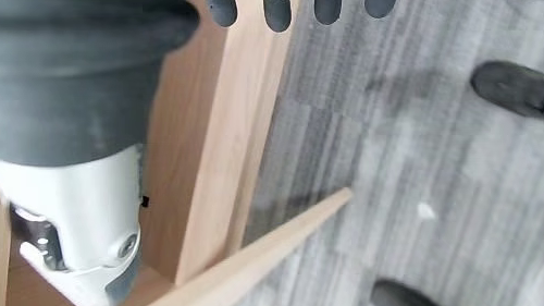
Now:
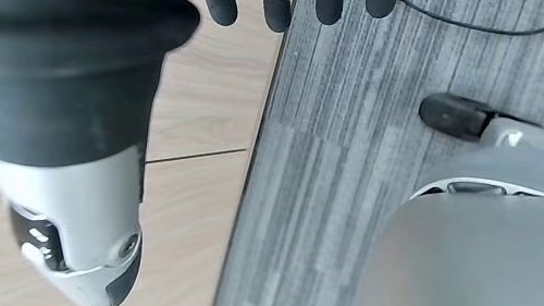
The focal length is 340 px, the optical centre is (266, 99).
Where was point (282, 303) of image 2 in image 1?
[302, 286]
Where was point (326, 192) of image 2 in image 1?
[347, 170]
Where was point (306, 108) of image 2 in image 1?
[323, 83]
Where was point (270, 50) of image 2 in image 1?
hidden
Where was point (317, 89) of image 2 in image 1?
[335, 63]
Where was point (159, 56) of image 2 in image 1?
on the gripper
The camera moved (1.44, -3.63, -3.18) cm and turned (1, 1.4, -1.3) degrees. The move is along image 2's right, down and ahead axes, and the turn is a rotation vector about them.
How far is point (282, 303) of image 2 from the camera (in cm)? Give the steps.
Match in image 1: (302, 286)
Lens distortion: small
Corrected for the turn = (302, 286) rotated by (-1, -1.4, 1.3) degrees = (290, 294)
Disparity in y = 294 - 303 = -9 px, too small to triangulate
Depth by eye: about 71.8 cm
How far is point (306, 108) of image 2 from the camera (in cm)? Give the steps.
Match in image 1: (323, 83)
Lens distortion: small
Corrected for the turn = (323, 83) rotated by (-1, -1.4, 1.3) degrees = (315, 90)
Disparity in y = 90 - 108 = -18 px
Pixels from centre = 90 - 99 = -9 px
Depth = (focal length * move down - pixels from centre * move ahead) / disparity = (340 * (-3.63) - (-9) * (-3.18)) / (-18) = (-1234.2 - 28.62) / (-18) = -1262.82 / (-18) = 70.2 cm
